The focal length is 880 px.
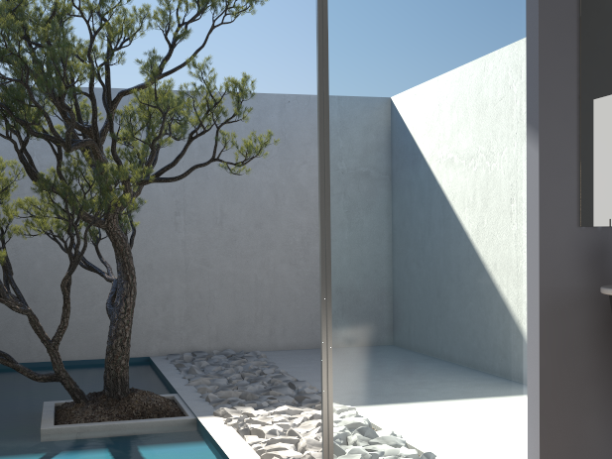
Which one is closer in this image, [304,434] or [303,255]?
[304,434]

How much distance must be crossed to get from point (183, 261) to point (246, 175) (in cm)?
113

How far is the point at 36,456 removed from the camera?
5008 mm

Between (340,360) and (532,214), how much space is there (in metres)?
1.00

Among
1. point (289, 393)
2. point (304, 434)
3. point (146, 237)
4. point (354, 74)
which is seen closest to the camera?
point (354, 74)

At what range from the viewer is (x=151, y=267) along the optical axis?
357 inches

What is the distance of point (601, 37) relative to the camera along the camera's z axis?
3.66 meters

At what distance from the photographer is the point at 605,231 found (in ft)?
12.0

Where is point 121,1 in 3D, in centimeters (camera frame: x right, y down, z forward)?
(-113, -139, 545)

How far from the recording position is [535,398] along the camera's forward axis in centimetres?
361

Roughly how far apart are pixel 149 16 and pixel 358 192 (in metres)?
2.82

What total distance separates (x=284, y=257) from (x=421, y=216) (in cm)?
594

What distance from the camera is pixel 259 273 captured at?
9.38 m

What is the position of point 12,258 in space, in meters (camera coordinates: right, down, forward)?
(-2.91, 0.29, 8.71)

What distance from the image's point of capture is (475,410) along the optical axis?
3.62 metres

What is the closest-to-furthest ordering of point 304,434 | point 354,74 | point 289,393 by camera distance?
point 354,74
point 304,434
point 289,393

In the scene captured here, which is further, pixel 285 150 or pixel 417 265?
pixel 285 150

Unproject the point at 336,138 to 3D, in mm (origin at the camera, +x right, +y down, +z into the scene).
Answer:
(121, -358, 3478)

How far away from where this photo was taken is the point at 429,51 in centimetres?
359

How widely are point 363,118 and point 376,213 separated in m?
0.38

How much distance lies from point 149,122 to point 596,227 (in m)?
2.77

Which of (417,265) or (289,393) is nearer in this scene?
(417,265)

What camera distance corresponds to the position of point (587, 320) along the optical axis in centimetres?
364
